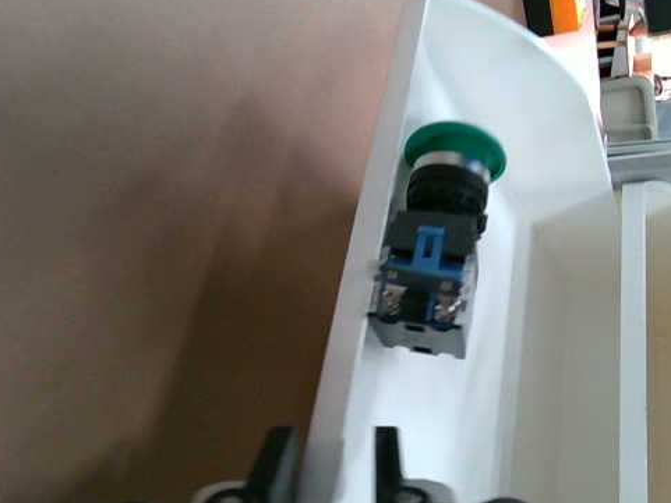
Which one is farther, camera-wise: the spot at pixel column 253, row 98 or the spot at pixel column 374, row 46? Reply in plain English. The spot at pixel column 374, row 46 is farther.
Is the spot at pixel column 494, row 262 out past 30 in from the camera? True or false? false
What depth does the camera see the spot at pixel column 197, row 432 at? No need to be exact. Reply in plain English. It's roughly 9 in from the lens.
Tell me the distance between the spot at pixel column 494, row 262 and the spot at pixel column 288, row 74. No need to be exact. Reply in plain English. Close to 6 in.
